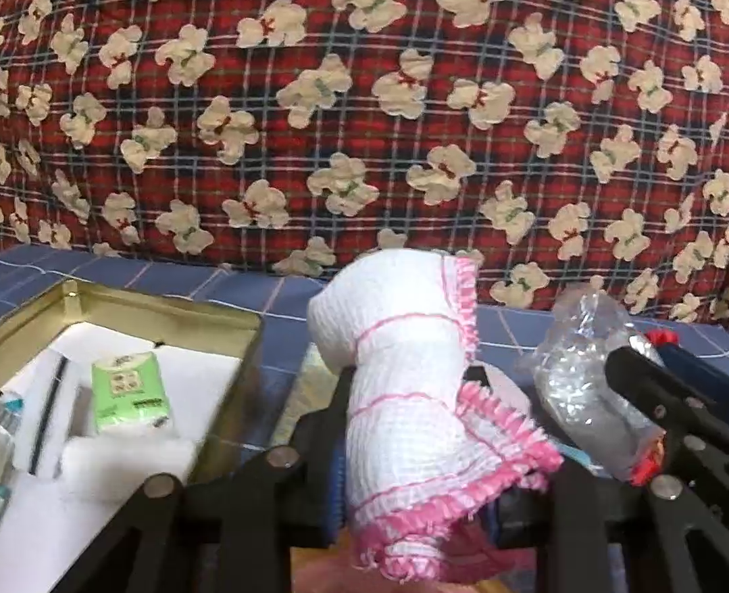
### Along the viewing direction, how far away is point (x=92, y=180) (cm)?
43.0cm

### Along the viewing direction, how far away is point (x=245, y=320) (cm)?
29.0cm

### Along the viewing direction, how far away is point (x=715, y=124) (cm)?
38.5cm

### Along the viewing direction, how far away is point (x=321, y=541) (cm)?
6.7cm

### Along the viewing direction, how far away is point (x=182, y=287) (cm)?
43.1cm

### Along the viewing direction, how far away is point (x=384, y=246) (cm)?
48.3cm

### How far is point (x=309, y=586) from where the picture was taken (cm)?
11.5cm

